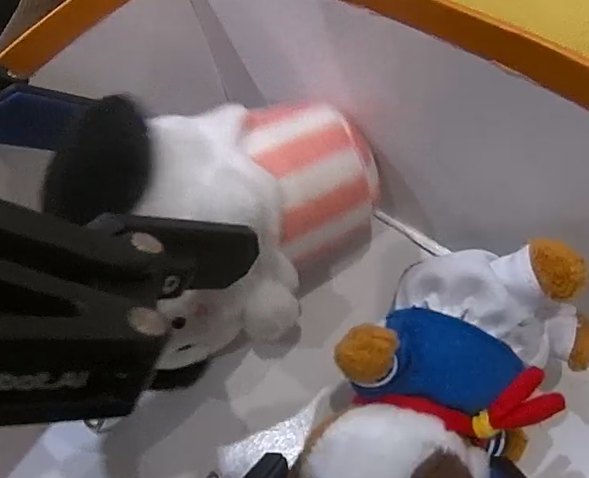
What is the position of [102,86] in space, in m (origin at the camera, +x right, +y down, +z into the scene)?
(-0.073, -0.059, 0.211)

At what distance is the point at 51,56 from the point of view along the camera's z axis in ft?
0.63

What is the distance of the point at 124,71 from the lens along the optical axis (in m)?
0.21

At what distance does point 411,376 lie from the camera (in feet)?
0.44

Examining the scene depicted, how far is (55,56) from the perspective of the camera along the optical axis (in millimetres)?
193

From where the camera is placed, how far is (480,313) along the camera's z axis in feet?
0.45

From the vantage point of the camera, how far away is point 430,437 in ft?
0.38

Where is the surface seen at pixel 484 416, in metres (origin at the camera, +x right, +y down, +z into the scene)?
(0.044, 0.041, 0.129)

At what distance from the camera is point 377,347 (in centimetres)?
13.5

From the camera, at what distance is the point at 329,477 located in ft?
0.38

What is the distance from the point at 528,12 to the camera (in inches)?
7.08
